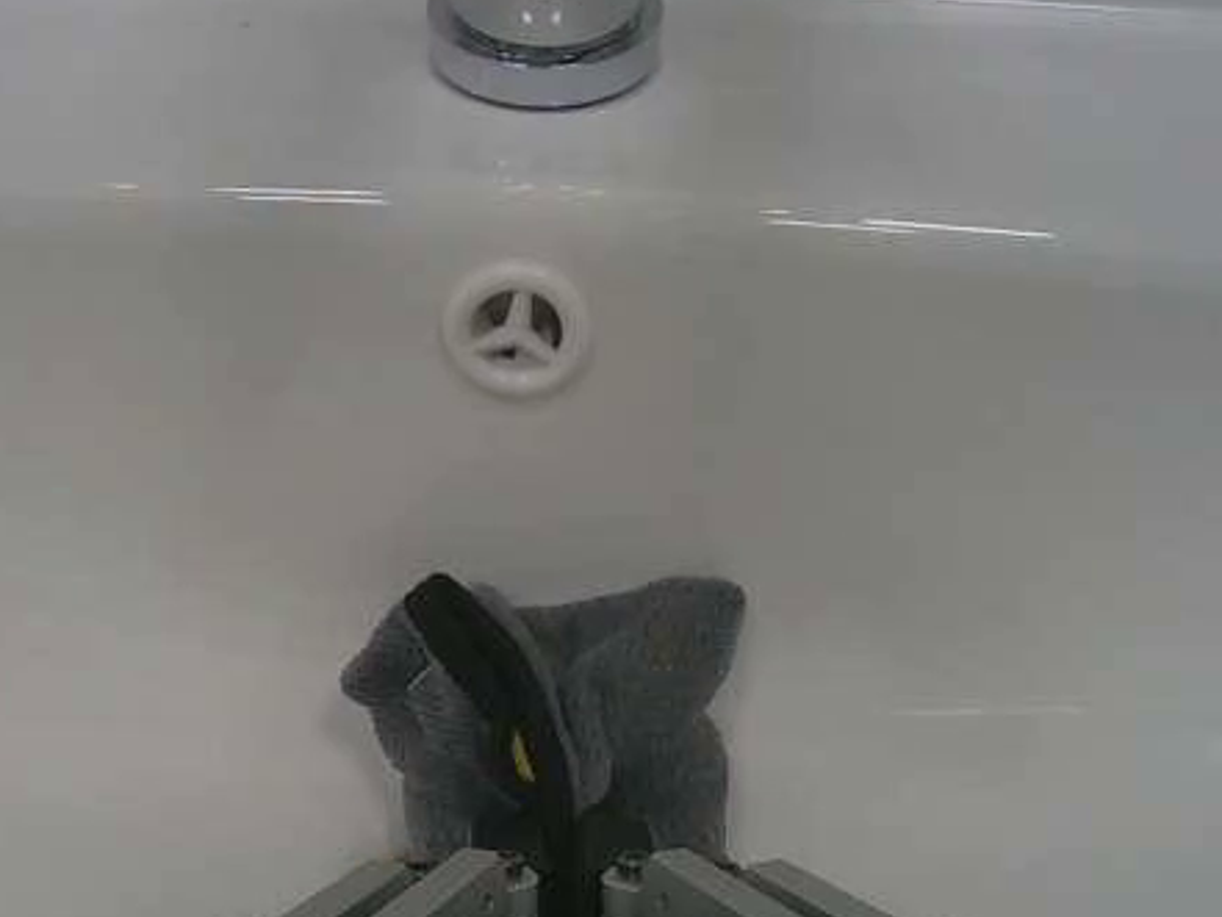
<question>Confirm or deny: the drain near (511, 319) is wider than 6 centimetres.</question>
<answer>No</answer>
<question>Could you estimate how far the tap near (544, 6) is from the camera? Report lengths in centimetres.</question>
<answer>About 21.8 centimetres</answer>
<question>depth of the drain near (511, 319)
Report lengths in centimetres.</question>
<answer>About 21.5 centimetres</answer>
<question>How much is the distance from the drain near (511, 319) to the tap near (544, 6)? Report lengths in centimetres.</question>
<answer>About 6.5 centimetres</answer>
